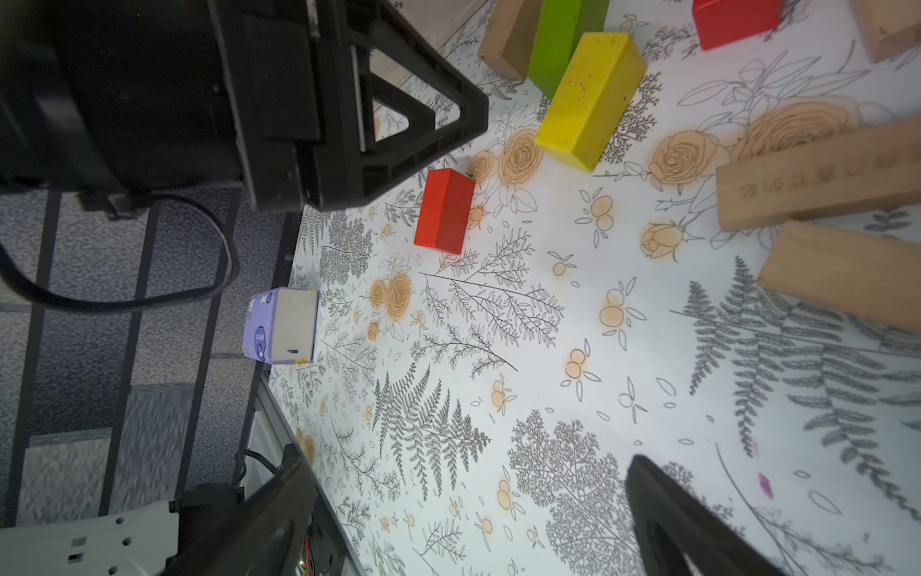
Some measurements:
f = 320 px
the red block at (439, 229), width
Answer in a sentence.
In reality, the red block at (439, 229) is 0.039m wide.
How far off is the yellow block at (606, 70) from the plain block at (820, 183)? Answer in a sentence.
Between the plain block at (820, 183) and the yellow block at (606, 70), the distance is 0.104m.
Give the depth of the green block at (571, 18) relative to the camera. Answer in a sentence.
The camera is separated from the green block at (571, 18) by 0.189m.
